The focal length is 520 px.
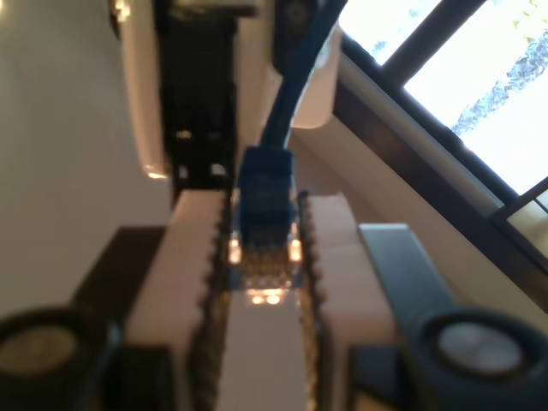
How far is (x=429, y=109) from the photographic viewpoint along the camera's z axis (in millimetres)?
2626

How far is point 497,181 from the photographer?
8.274 ft

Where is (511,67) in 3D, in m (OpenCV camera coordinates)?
(1.133, -0.669, 2.488)

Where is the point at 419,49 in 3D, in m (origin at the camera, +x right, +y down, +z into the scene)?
(0.725, -0.781, 2.571)

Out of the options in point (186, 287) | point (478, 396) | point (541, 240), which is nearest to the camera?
point (478, 396)

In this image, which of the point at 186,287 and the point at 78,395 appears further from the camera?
the point at 186,287

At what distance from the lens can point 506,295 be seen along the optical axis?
2.47m

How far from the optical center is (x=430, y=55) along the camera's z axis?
8.416 ft

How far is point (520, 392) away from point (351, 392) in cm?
2.1

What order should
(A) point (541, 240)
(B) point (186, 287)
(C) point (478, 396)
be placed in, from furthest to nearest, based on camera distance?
(A) point (541, 240)
(B) point (186, 287)
(C) point (478, 396)

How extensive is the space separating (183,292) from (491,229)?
8.554ft

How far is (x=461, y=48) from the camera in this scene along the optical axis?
8.289 ft

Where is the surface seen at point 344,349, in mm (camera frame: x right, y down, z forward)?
(11, 21, 77)

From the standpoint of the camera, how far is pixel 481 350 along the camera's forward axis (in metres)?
0.07

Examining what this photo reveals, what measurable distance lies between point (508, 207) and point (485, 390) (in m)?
2.61

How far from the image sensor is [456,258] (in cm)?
248.6

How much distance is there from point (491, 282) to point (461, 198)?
41.8cm

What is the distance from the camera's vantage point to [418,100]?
2634 mm

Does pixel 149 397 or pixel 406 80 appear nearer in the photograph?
pixel 149 397

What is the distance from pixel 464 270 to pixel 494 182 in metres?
0.45

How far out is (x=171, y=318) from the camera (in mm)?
83
